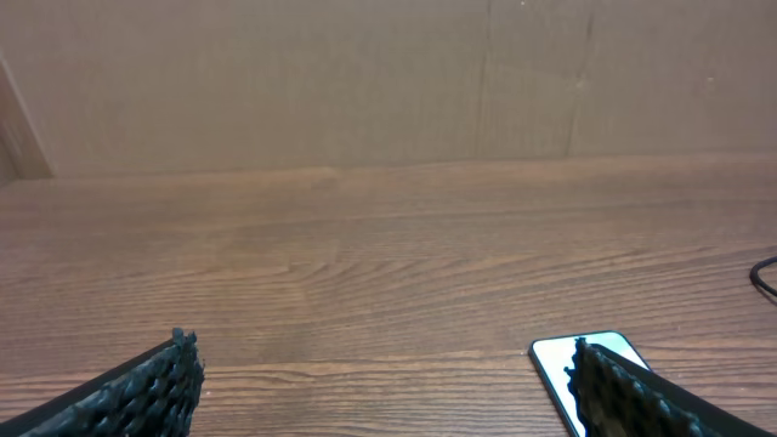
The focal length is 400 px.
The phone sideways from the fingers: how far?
Right by 12.1 centimeters

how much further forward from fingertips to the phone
14.9 centimeters

